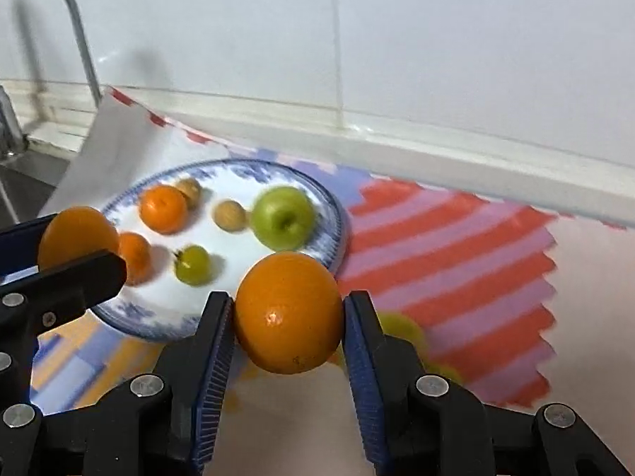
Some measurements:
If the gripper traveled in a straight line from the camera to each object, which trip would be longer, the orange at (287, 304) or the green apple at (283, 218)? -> the green apple
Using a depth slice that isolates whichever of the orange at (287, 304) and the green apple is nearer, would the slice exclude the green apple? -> yes
